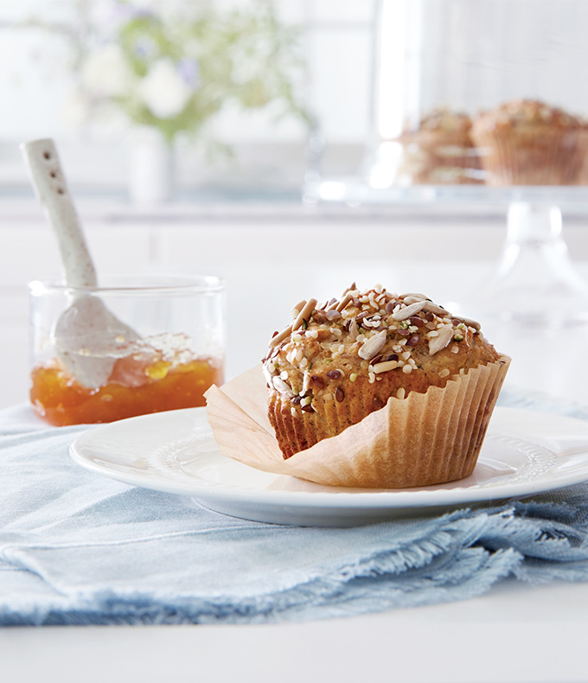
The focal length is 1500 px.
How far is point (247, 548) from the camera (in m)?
0.410
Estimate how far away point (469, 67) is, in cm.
98.0
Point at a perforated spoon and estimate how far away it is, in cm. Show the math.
Location: (85, 310)
Edges: (40, 141), (104, 383)
Apparent span = sqrt((104 - 40)^2 + (383 - 141)^2) = 250 px
Actual span: about 9.8 cm
Depth = focal length * actual span / apparent span = 1500 * 9.8 / 250 = 58.8 cm
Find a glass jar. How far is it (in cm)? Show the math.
Location: (124, 347)
Edges: (31, 366), (225, 324)
Apparent span = sqrt((225 - 31)^2 + (366 - 324)^2) = 198 px
Actual span: about 7.8 cm
Depth = focal length * actual span / apparent span = 1500 * 7.8 / 198 = 59.1 cm
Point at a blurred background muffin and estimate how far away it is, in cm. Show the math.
Location: (439, 150)
Edges: (399, 164), (470, 141)
Apparent span = sqrt((470 - 399)^2 + (164 - 141)^2) = 75 px
Actual span: about 4.9 cm
Depth = focal length * actual span / apparent span = 1500 * 4.9 / 75 = 98.0 cm
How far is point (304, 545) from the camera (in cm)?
41.1
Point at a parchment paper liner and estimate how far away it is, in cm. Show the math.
Location: (373, 439)
Edges: (215, 439), (485, 429)
Apparent span = sqrt((485 - 215)^2 + (439 - 429)^2) = 270 px
Actual span: about 8.6 cm
Depth = focal length * actual span / apparent span = 1500 * 8.6 / 270 = 47.8 cm
